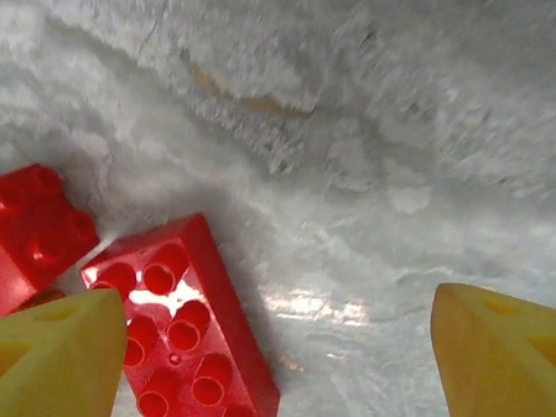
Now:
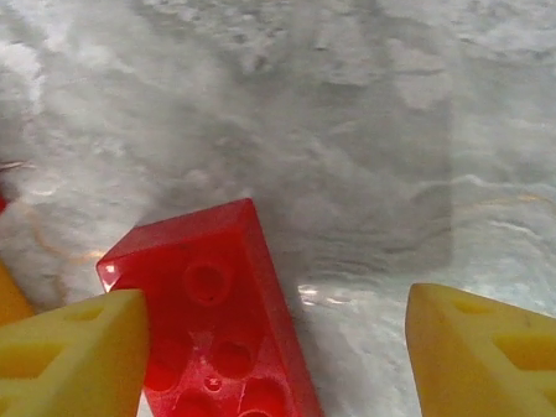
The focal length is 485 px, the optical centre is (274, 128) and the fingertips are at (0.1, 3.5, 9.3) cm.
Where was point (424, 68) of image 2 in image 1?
[411, 182]
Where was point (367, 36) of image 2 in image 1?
[368, 153]
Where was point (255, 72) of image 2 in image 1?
[278, 173]
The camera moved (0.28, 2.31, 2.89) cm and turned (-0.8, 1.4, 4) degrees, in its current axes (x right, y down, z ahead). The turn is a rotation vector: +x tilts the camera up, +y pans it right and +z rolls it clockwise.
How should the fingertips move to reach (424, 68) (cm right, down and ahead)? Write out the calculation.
In image 1: (411, 182)
Lens distortion: small
Corrected for the turn = (411, 182) rotated by (0.8, -1.4, -4) degrees = (401, 166)
Disparity in y = 166 - 68 = 98 px
Pixels from centre = 166 - 128 = 38 px
Depth = (focal length * move down - pixels from centre * move ahead) / disparity = (485 * 2.31 - 38 * 2.89) / 98 = (1120.35 - 109.82) / 98 = 1010.53 / 98 = 10.3 cm
Right of the camera = (x - centre x) * depth / focal length = (424 - 274) * 10.3 / 485 = 3.2 cm
Down from the camera = (y - centre y) * depth / focal length = (68 - 128) * 10.3 / 485 = -1.3 cm
Offset = (right, down, depth) - fingertips = (3.2, -1.3, 10.3) - (0.1, 3.5, 9.3) = (3.1, -4.8, 1.0) cm
If I closed now, would that point be between the fingertips? no
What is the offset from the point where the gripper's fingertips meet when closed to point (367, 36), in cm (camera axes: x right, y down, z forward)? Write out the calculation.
In image 1: (368, 153)
Lens distortion: small
Corrected for the turn = (368, 153) rotated by (0.8, -1.4, -4) degrees = (357, 140)
Disparity in y = 140 - 36 = 104 px
Pixels from centre = 140 - 128 = 12 px
Depth = (focal length * move down - pixels from centre * move ahead) / disparity = (485 * 2.31 - 12 * 2.89) / 104 = (1120.35 - 34.68) / 104 = 1085.67 / 104 = 10.4 cm
Right of the camera = (x - centre x) * depth / focal length = (367 - 274) * 10.4 / 485 = 2.0 cm
Down from the camera = (y - centre y) * depth / focal length = (36 - 128) * 10.4 / 485 = -2.0 cm
Offset = (right, down, depth) - fingertips = (2.0, -2.0, 10.4) - (0.1, 3.5, 9.3) = (1.9, -5.5, 1.1) cm
If I closed now, would that point be between the fingertips? no
